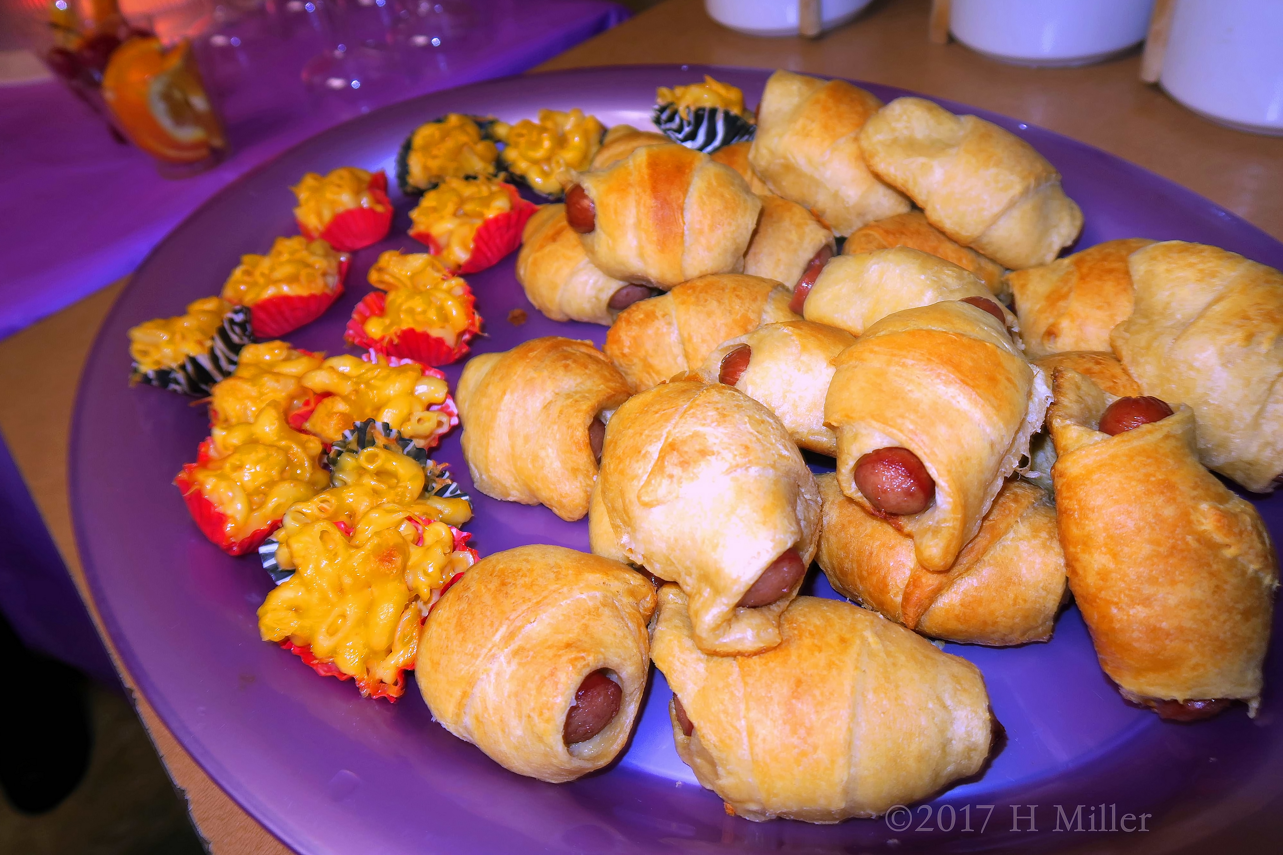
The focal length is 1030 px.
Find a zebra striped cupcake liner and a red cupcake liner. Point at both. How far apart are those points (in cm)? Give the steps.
Zebra striped cupcake liner: at (358, 445), depth ≈ 29.3 cm
Red cupcake liner: at (407, 336), depth ≈ 32.6 cm
Offset in the image plane ≈ 3.5 cm
Depth offset = 32.6 - 29.3 = 3.3 cm
Total distance = sqrt(offset in the image plane^2 + depth offset^2) = sqrt(3.5^2 + 3.3^2) = 4.8 cm
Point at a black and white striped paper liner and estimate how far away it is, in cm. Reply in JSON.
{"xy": [207, 362], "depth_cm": 32.6}
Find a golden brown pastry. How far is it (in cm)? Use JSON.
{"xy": [821, 713], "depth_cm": 21.5}
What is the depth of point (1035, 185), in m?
0.293
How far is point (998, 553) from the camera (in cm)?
23.3
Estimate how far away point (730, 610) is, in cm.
21.9
